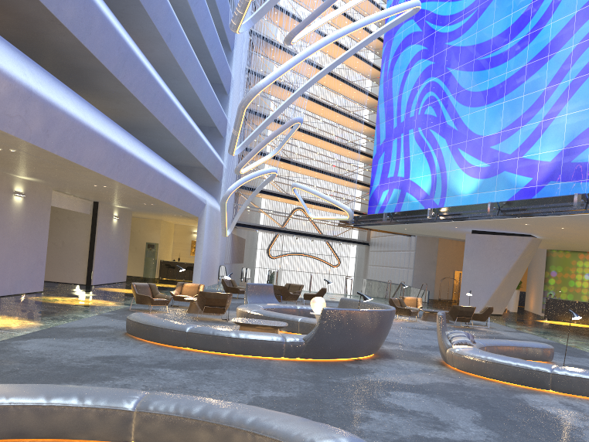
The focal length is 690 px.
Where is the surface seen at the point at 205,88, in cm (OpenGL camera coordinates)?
(-395, 589, -3087)

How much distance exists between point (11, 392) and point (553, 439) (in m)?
5.83

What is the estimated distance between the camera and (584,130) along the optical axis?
970 inches

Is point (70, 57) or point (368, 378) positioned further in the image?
point (70, 57)

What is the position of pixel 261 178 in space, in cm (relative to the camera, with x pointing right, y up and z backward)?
(-230, 293, -4817)

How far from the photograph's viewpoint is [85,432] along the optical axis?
5827 millimetres

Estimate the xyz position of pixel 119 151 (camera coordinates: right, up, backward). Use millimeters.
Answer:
(-4408, 1735, -17317)

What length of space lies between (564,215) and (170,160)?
2185cm

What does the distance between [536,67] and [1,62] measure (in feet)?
74.3

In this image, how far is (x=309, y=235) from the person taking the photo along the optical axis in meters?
53.6

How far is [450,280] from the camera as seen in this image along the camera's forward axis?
48.6m

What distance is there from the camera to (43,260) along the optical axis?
2220 cm

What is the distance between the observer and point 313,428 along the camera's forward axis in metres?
5.46

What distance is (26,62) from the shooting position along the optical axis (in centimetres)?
1216

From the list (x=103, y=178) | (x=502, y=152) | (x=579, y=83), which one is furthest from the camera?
(x=502, y=152)

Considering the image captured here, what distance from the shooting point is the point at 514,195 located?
28.2 m

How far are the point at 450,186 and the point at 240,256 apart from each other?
81.2ft

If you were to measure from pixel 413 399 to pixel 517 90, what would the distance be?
73.6ft

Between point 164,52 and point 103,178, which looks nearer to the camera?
point 103,178

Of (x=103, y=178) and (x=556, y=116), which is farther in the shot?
(x=556, y=116)

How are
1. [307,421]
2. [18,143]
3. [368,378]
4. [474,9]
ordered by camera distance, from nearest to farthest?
1. [307,421]
2. [368,378]
3. [18,143]
4. [474,9]

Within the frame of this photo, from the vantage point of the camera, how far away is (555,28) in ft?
88.5

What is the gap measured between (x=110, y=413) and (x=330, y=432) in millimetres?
1946
